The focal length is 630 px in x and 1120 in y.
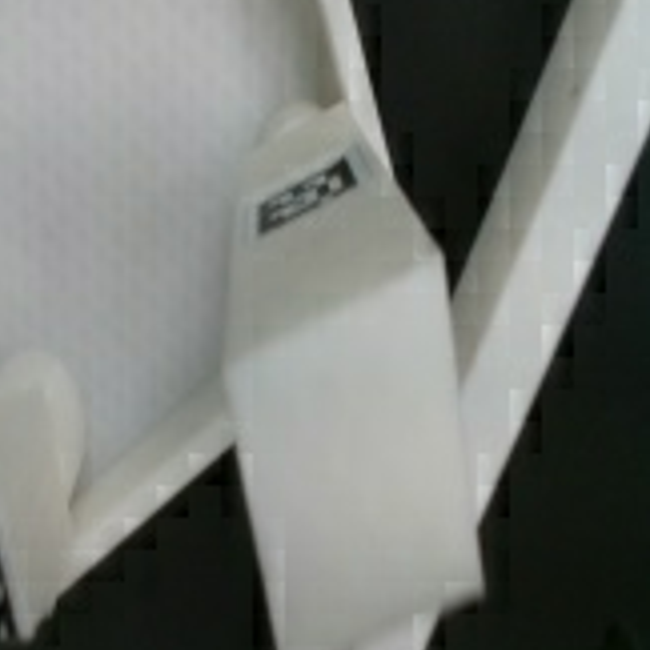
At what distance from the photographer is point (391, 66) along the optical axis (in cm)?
20.8

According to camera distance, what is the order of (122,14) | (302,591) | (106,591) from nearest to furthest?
(302,591) < (122,14) < (106,591)

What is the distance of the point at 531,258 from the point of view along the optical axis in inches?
7.59

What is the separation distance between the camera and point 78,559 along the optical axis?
0.192m

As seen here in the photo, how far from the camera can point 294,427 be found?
0.082m

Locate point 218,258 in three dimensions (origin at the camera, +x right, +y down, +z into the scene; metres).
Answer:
(-0.035, -0.012, 0.210)

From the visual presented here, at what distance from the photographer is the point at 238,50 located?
199 mm

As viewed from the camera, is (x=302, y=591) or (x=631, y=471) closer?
(x=302, y=591)

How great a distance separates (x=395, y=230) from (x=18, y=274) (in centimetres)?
15.7

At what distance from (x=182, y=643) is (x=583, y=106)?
0.173 metres

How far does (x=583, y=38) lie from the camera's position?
19.6 centimetres

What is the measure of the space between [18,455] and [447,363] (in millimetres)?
123

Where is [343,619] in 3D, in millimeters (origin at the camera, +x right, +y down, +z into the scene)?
(2, 23, 87)

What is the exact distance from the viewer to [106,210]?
0.203 metres

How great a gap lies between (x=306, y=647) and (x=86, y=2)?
15.0cm

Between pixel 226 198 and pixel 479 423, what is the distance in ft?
0.296

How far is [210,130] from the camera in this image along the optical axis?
0.663 ft

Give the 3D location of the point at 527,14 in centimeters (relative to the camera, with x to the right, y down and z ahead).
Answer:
(6.5, -5.6, 21.0)

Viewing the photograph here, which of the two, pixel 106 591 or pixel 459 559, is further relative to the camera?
pixel 106 591

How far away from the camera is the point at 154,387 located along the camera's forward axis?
21.6cm

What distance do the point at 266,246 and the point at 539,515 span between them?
0.548 ft

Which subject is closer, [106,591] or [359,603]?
[359,603]

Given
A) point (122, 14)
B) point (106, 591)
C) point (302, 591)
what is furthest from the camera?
point (106, 591)
